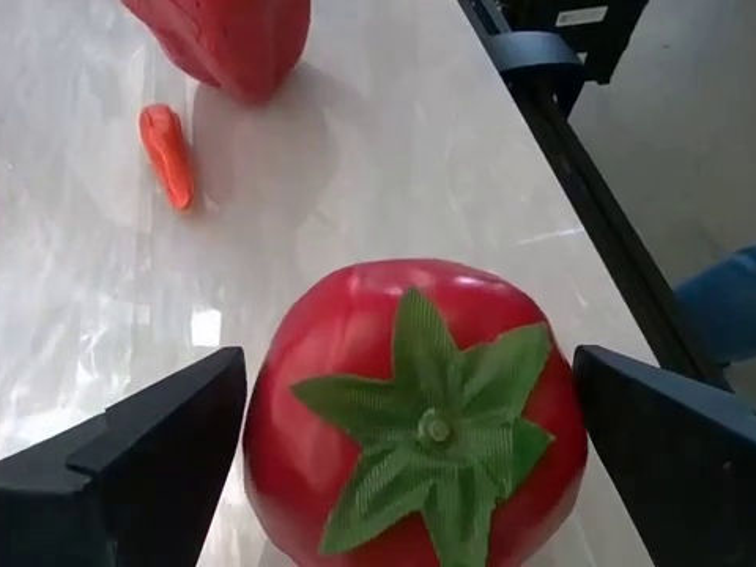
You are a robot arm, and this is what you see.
1. Panning a tight window horizontally from the lumpy red bell pepper located at x=233, y=40 toward the green calyx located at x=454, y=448: is that a pan to the right or left?
right
2. In a mirror-image copy of this photo, is the lumpy red bell pepper located at x=233, y=40 to the right or left of the green calyx?
right
3. With view-space z negative in front of the camera, would the lumpy red bell pepper located at x=233, y=40 or the small red tomato located at x=352, y=336 have a z of smaller magnitude? Answer the small red tomato located at x=352, y=336 or the lumpy red bell pepper located at x=233, y=40.
the small red tomato
